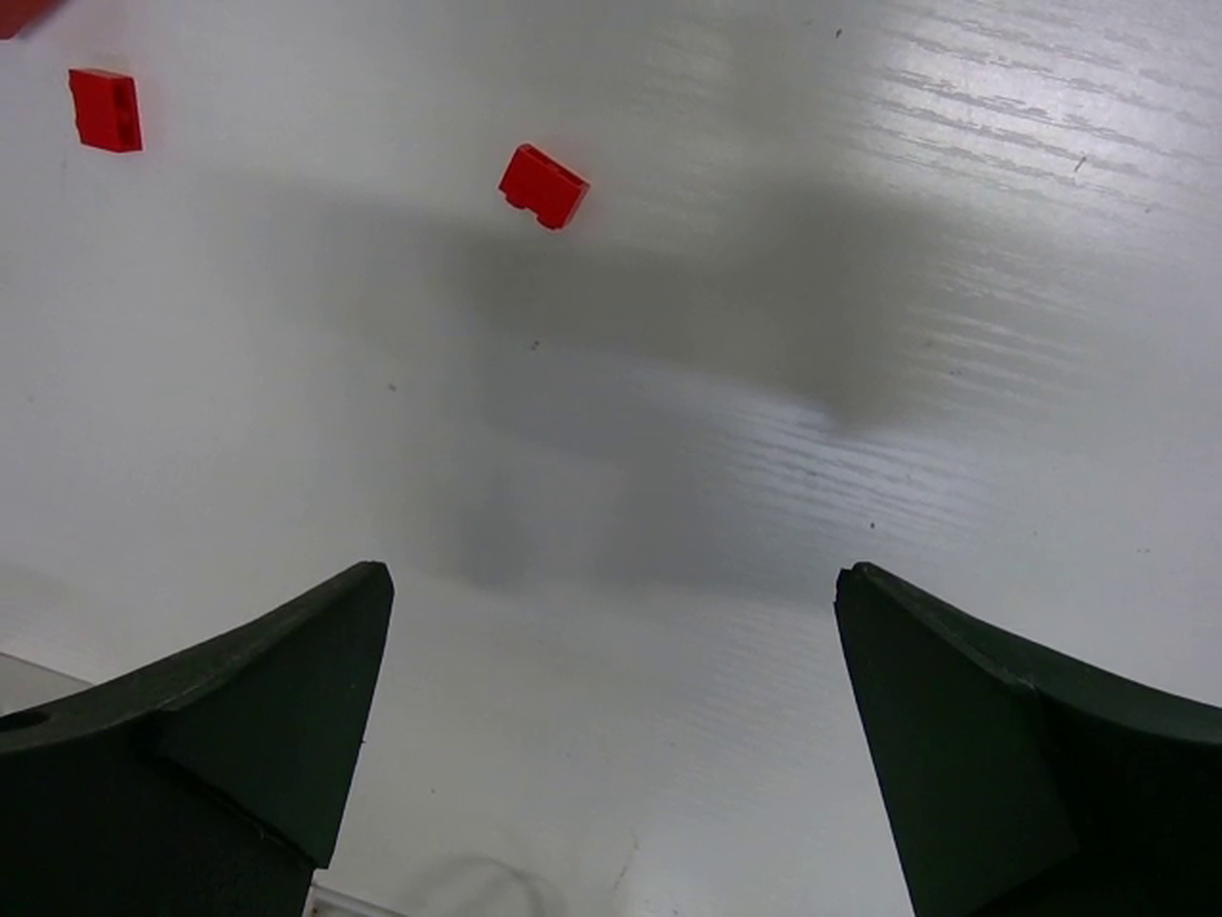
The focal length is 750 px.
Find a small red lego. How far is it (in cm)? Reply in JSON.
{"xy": [537, 182], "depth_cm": 15.7}
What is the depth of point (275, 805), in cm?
9.9
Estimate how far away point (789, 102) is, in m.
0.14
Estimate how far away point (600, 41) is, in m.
0.15
